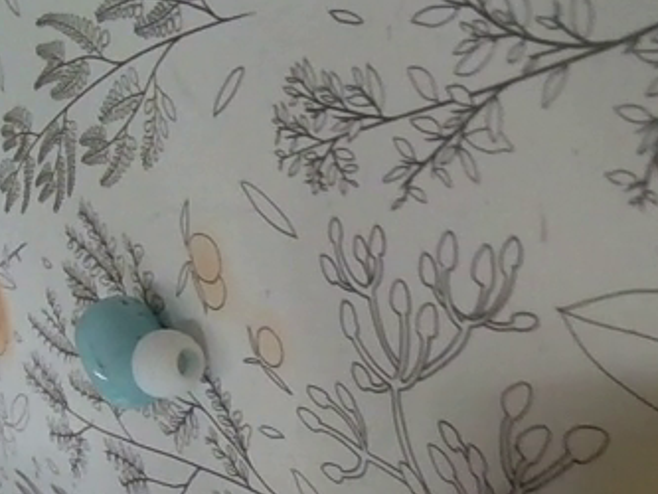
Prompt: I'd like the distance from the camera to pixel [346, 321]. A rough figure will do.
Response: 110mm

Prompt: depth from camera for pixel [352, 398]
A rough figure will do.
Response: 112mm

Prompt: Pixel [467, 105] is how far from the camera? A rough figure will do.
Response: 87mm

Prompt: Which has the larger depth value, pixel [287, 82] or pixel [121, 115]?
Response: pixel [121, 115]

